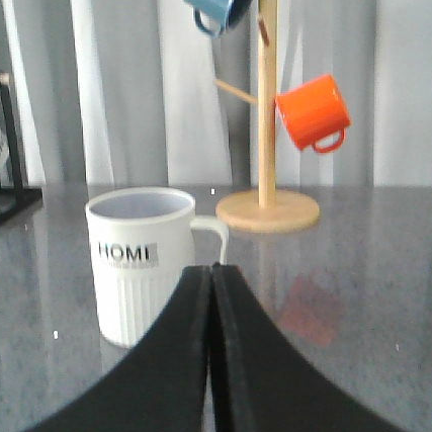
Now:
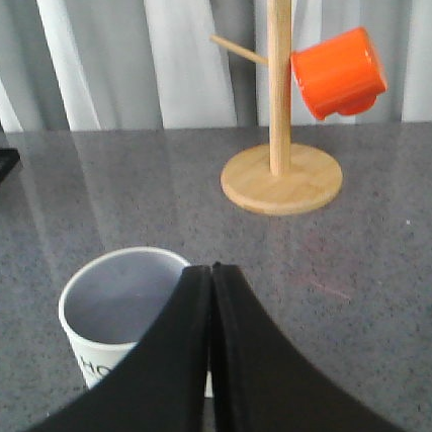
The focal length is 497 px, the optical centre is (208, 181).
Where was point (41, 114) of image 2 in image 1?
[63, 170]
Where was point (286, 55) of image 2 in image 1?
[272, 96]
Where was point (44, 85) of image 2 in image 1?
[70, 143]
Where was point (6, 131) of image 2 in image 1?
[31, 181]
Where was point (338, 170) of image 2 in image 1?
[316, 205]
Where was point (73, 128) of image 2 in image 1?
[89, 182]
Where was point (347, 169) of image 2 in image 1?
[324, 211]
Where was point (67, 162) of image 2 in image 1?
[82, 197]
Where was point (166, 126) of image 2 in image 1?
[171, 183]
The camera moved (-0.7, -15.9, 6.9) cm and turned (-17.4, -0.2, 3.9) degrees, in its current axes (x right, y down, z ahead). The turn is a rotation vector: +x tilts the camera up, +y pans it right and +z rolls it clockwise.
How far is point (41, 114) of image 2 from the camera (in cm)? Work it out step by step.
Match in image 1: (63, 170)
Lens distortion: small
Without the rotation = (63, 170) rotated by (17.4, 0.2, -3.9) degrees = (52, 24)
Parallax in y = 24 - 114 = -90 px
Pixels from centre = 24 - 181 = -157 px
Depth = (focal length × move down - pixels from centre × move ahead) / parallax = (497 × (-15.9) - (-157) × 6.9) / (-90) = (-7902.3 - (-1083.3)) / (-90) = -6819 / (-90) = 75.8 cm
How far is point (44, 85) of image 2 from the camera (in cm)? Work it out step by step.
Match in image 1: (70, 143)
Lens distortion: small
Without the rotation = (70, 143) rotated by (17.4, 0.2, -3.9) degrees = (54, -7)
Parallax in y = -7 - 85 = -92 px
Pixels from centre = -7 - 181 = -188 px
Depth = (focal length × move down - pixels from centre × move ahead) / parallax = (497 × (-15.9) - (-188) × 6.9) / (-92) = (-7902.3 - (-1297.2)) / (-92) = -6605.1 / (-92) = 71.8 cm
